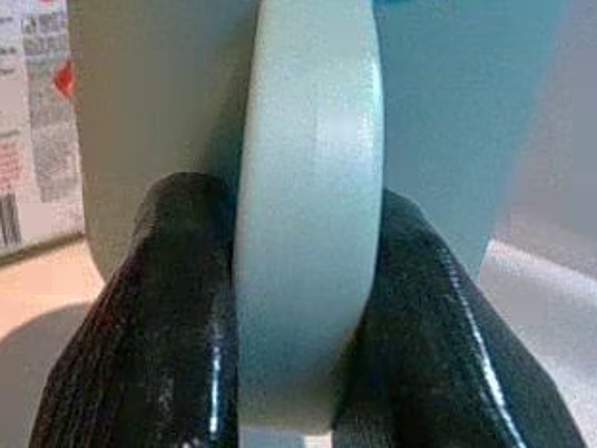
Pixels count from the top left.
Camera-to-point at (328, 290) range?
The distance between the camera and the point at (328, 290) comes out to 73 millimetres.

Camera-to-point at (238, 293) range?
The distance between the camera and the point at (238, 293) comes out to 74 millimetres.

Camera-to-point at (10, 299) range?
The distance between the camera and the point at (10, 299) comes out to 301 millimetres.

